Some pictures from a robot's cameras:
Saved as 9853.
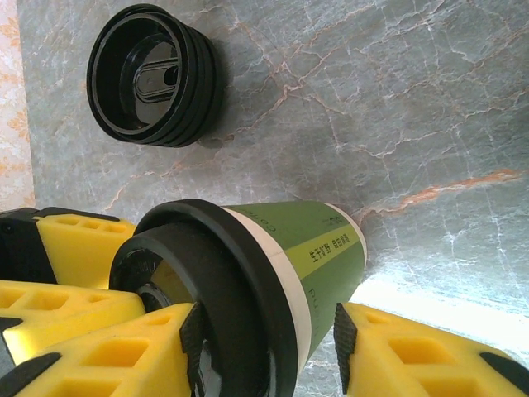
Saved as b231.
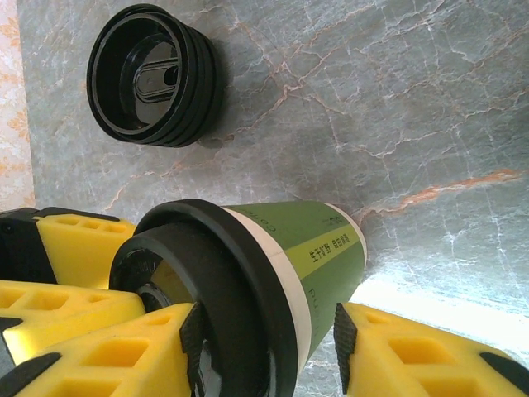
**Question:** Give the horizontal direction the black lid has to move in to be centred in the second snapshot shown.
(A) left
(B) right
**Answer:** B

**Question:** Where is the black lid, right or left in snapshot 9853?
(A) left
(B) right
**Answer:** A

